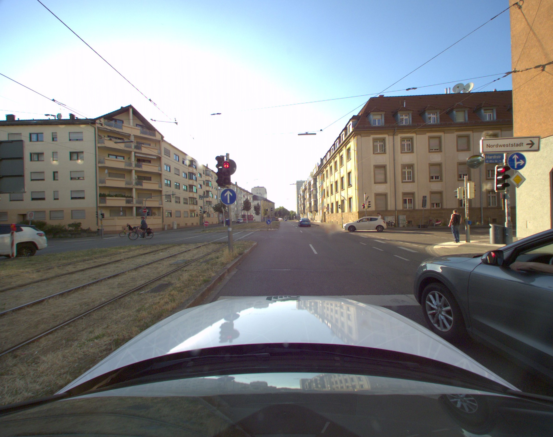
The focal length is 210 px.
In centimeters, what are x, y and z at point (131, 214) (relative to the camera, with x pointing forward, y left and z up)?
(3188, 2294, 38)

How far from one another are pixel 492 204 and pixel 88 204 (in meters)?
53.0

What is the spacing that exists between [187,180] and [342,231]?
3746 cm

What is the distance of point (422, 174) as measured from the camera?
81.1 ft

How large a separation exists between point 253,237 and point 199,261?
348 inches

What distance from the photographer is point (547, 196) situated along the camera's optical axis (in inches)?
295

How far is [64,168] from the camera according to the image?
97.1 feet

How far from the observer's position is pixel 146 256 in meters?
8.70

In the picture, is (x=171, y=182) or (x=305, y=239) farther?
(x=171, y=182)

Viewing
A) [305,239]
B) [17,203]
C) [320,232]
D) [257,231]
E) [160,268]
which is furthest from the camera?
[17,203]

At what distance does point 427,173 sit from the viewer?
974 inches

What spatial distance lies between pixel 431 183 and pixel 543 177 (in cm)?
1934

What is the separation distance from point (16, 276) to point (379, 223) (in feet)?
71.1

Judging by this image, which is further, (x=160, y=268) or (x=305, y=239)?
(x=305, y=239)

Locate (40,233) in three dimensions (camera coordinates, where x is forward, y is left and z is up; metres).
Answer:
(10.25, 11.87, -0.78)

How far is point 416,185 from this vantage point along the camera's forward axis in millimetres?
24781

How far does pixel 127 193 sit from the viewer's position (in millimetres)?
32408

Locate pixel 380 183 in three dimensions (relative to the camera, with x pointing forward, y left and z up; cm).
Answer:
(2493, -1210, 403)

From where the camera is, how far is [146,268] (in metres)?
6.41

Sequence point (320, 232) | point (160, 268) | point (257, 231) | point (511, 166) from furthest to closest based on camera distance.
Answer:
point (257, 231)
point (320, 232)
point (511, 166)
point (160, 268)

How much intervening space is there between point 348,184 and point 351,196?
6.94 feet

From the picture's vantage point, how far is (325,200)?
145 feet
